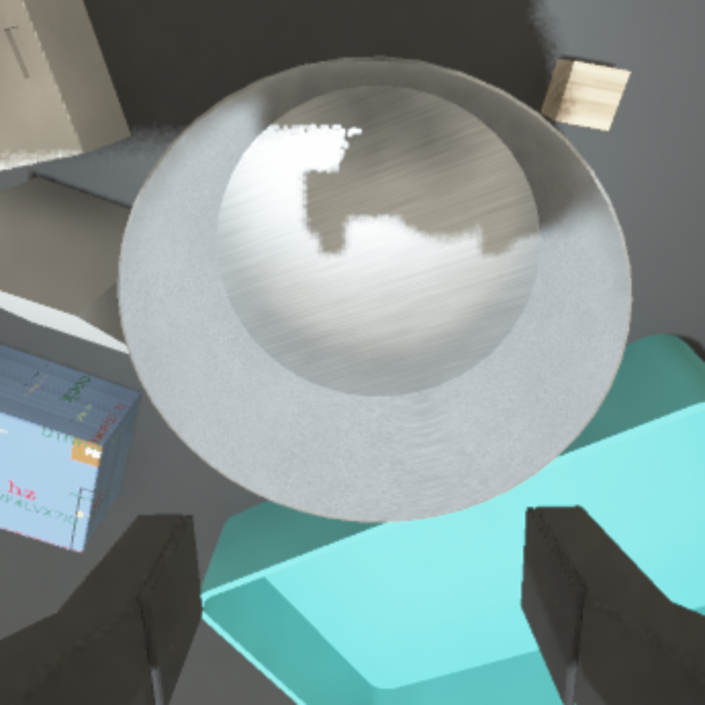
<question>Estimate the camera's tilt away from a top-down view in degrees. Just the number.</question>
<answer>30</answer>
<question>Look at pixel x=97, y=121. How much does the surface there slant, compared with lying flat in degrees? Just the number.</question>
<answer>90</answer>
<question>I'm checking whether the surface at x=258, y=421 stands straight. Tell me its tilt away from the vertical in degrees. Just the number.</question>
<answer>7</answer>
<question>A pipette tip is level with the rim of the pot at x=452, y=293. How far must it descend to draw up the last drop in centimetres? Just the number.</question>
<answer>9</answer>
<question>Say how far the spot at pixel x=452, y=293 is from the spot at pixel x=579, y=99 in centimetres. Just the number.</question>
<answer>11</answer>
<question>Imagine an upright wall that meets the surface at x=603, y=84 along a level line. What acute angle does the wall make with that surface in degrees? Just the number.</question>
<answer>90</answer>
